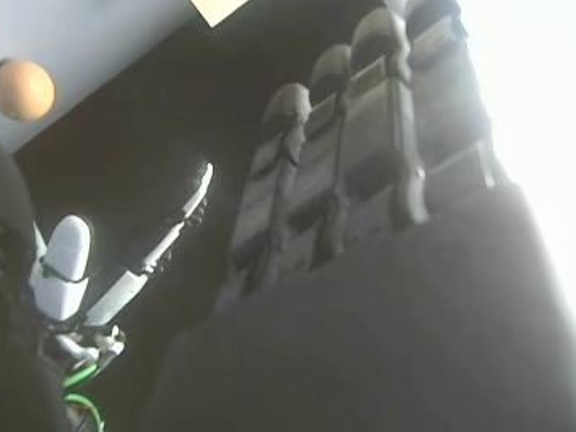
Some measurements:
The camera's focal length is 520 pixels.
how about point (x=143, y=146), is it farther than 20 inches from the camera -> Yes
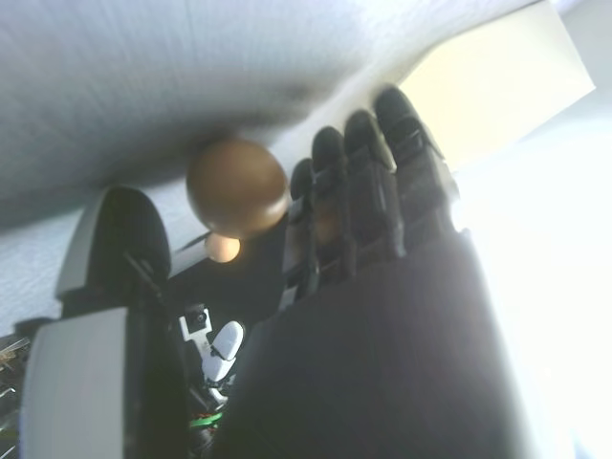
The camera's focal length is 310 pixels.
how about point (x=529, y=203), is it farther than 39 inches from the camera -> No
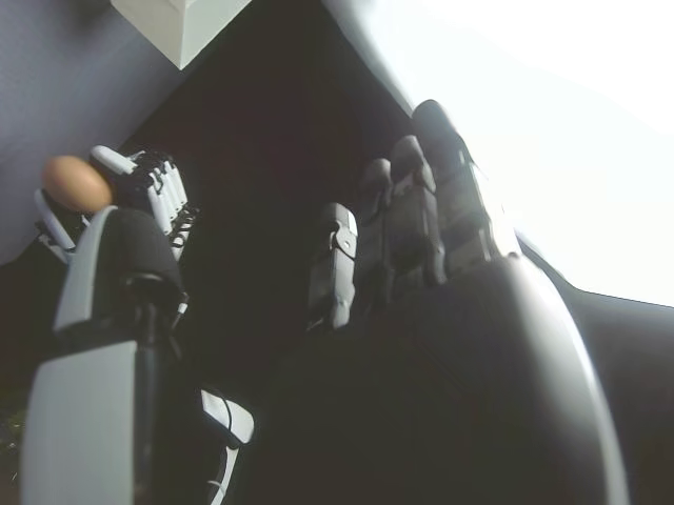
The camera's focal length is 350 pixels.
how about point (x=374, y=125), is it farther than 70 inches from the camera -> No
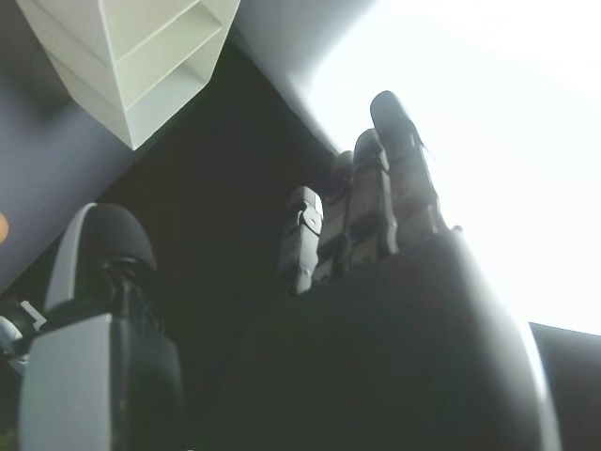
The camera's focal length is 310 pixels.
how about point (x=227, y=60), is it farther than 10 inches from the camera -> Yes
